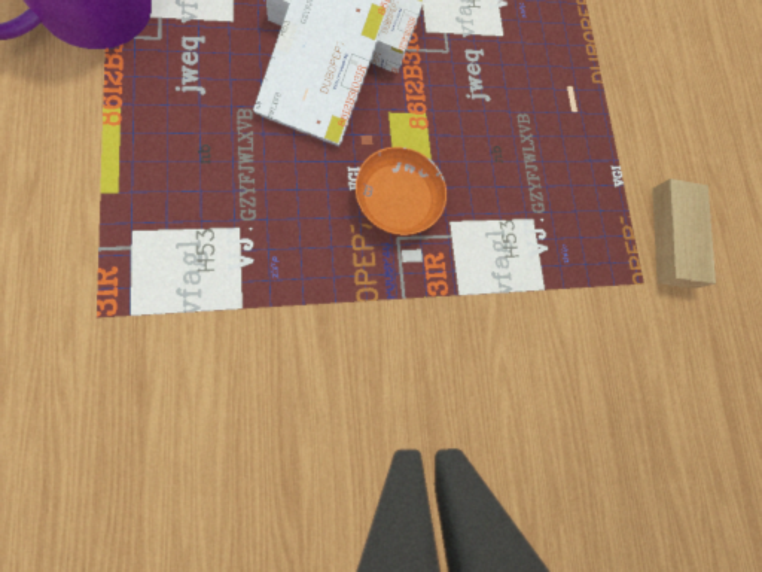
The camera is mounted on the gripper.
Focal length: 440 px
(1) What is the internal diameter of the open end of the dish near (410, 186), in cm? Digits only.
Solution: 7
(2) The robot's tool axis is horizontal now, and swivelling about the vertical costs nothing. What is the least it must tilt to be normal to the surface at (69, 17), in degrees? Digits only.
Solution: 2
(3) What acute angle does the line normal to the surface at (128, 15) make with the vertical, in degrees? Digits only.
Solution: 87
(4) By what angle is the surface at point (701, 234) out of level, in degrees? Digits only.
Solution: 0
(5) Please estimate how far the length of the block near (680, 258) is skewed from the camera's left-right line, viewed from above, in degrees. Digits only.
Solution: 85
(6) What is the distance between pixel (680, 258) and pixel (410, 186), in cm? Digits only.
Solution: 23
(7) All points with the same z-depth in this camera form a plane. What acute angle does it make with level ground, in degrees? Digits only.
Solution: 15
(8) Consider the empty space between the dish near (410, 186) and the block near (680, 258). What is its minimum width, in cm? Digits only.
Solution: 20
